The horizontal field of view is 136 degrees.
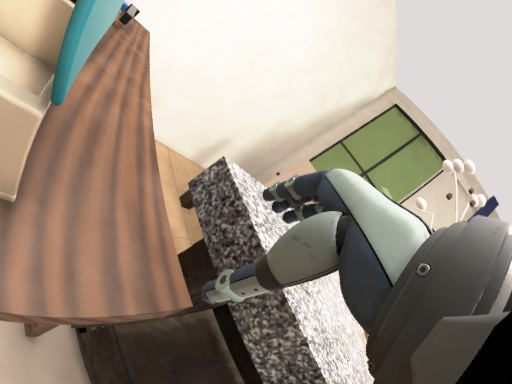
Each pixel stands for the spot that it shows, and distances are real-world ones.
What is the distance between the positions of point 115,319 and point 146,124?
0.690 feet

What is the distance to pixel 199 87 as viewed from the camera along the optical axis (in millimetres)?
1630

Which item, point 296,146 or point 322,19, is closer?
point 322,19

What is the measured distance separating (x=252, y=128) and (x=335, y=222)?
2339 millimetres

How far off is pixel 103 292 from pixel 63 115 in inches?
5.35

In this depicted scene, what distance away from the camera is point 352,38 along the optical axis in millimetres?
1654

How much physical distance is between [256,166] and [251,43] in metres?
1.72

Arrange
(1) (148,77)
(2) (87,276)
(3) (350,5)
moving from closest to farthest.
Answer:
(2) (87,276)
(1) (148,77)
(3) (350,5)

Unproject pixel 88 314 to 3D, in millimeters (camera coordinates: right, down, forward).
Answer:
(-84, 62, 73)

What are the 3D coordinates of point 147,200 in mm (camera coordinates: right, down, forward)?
(-92, 7, 168)

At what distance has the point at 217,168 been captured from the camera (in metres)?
0.25

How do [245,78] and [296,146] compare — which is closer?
[245,78]

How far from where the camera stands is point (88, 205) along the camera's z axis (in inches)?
4.34

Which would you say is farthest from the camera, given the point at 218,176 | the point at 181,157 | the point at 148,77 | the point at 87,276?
the point at 181,157

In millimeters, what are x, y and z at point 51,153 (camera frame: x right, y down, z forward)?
(-134, -25, 95)

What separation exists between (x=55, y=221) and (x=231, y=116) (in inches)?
83.12

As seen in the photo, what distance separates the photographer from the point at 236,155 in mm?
2585

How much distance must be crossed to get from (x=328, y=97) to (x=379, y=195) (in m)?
2.62

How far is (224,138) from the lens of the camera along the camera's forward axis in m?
2.27

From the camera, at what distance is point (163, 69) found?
135.5 cm

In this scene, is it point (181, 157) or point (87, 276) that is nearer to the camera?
point (87, 276)

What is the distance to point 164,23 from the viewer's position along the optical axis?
105.8cm

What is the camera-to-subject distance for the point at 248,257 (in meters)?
0.20
